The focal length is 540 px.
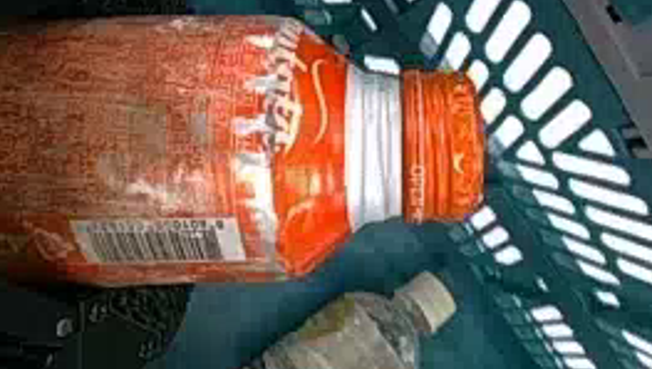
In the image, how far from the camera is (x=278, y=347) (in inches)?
11.28

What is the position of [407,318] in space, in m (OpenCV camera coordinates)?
(0.046, 0.075, 0.301)

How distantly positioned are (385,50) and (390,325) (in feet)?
0.47

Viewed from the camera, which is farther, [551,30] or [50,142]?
[551,30]

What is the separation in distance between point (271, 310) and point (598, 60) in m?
0.24

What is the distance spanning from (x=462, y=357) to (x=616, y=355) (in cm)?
11.8

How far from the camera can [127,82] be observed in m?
0.13

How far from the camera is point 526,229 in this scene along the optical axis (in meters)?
0.25

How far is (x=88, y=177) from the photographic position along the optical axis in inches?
4.90

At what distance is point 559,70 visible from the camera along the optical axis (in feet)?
0.57

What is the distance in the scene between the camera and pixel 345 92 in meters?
0.13

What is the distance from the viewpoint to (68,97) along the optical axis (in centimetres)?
12.6

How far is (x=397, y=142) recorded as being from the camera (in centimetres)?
13.1

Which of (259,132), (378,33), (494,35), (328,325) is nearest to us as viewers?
(259,132)

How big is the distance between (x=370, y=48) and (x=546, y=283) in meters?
0.16

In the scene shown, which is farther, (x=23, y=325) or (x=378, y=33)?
(x=378, y=33)

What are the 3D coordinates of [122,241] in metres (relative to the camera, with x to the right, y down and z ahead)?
(-0.045, 0.013, 0.129)

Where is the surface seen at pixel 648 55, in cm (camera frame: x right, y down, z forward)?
(9.1, -3.6, 13.9)

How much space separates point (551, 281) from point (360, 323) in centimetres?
10.1

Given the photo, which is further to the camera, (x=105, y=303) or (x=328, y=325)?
(x=328, y=325)

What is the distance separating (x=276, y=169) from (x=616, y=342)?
0.22 metres

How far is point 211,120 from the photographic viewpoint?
0.395 ft

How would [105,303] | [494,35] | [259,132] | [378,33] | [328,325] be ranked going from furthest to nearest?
[328,325], [378,33], [494,35], [105,303], [259,132]
